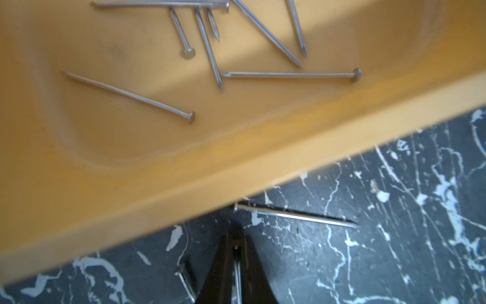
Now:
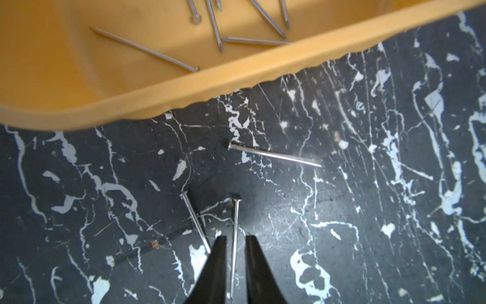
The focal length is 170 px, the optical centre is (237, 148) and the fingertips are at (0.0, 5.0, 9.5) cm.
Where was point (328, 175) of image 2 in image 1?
[364, 237]
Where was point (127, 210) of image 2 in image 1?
[112, 290]
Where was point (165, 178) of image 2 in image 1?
[157, 248]
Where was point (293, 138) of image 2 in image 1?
[316, 191]
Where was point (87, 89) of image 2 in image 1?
[56, 150]
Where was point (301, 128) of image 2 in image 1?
[326, 178]
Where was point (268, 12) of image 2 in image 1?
[278, 38]
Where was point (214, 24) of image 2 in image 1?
[210, 57]
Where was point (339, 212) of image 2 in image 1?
[381, 284]
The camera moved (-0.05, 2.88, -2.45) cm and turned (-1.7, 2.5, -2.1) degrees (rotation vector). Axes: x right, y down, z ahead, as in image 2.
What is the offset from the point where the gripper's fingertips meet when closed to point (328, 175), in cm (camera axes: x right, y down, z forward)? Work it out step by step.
Match in image 1: (364, 237)
Lens distortion: small
Corrected for the turn = (364, 237) rotated by (1.7, -2.5, 2.1) degrees = (348, 232)
Shift in y = 232 - 175 = 57 px
Pixels from centre = 232 - 148 = 84 px
Depth = (focal length * move down - pixels from centre * move ahead) / shift = (170 * 2.88 - 84 * (-2.45)) / 57 = (489.6 - (-205.8)) / 57 = 695.4 / 57 = 12.2 cm
Right of the camera = (x - centre x) * depth / focal length = (328 - 237) * 12.2 / 170 = 6.5 cm
Down from the camera = (y - centre y) * depth / focal length = (175 - 148) * 12.2 / 170 = 1.9 cm
From the fingertips = (right, down, depth) - fingertips = (6.5, 1.9, 12.2) - (0.0, 5.0, 9.5) = (6.5, -3.1, 2.7) cm
If I closed now, would that point be between the fingertips? no
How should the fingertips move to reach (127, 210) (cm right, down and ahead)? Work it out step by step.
Match in image 1: (112, 290)
Lens distortion: small
Corrected for the turn = (112, 290) rotated by (1.7, -2.5, 2.1) degrees = (98, 281)
Shift in y = 281 - 210 = 71 px
Pixels from centre = 281 - 148 = 133 px
Depth = (focal length * move down - pixels from centre * move ahead) / shift = (170 * 2.88 - 133 * (-2.45)) / 71 = (489.6 - (-325.85)) / 71 = 815.45 / 71 = 11.5 cm
Right of the camera: about -7.4 cm
Down from the camera: about 3.9 cm
From the fingertips = (right, down, depth) - fingertips = (-7.4, 3.9, 11.5) - (0.0, 5.0, 9.5) = (-7.4, -1.1, 2.0) cm
If I closed now, would that point be between the fingertips? no
